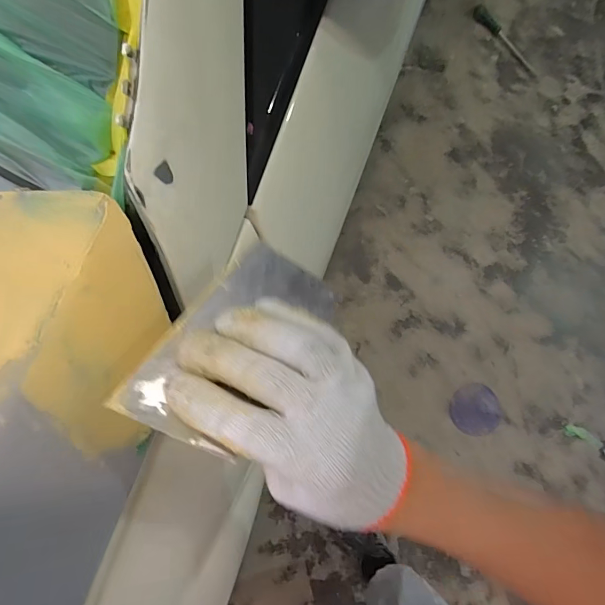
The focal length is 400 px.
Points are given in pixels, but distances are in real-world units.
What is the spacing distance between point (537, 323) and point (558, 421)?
0.28 m

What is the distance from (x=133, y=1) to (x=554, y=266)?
4.365 feet

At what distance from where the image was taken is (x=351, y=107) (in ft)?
1.46

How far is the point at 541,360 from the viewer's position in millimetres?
1152

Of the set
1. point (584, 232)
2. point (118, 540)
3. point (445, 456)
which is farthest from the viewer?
point (584, 232)

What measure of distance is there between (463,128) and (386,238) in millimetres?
458

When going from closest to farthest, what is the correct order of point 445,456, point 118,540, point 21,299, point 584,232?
point 21,299 → point 118,540 → point 445,456 → point 584,232

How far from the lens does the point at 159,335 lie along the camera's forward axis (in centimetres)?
27.1

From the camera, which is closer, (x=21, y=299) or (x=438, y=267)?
(x=21, y=299)

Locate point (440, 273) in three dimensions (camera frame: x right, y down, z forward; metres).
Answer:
(0.412, -0.088, 1.181)

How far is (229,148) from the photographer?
11.48 inches

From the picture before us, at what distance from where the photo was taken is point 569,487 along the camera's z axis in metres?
1.08

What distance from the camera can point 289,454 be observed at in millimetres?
202

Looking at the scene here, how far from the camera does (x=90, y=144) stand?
26.3 centimetres

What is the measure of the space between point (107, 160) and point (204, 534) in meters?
0.39

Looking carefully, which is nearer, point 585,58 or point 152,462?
point 152,462

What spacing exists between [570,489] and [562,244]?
705mm

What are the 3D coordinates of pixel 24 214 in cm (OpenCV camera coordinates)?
(-16.5, -5.2, 23.6)

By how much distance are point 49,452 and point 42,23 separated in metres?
0.26

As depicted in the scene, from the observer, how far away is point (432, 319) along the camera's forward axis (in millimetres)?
1164

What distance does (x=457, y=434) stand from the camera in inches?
43.67

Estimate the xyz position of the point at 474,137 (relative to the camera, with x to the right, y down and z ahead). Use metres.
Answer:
(0.554, -0.531, 1.271)
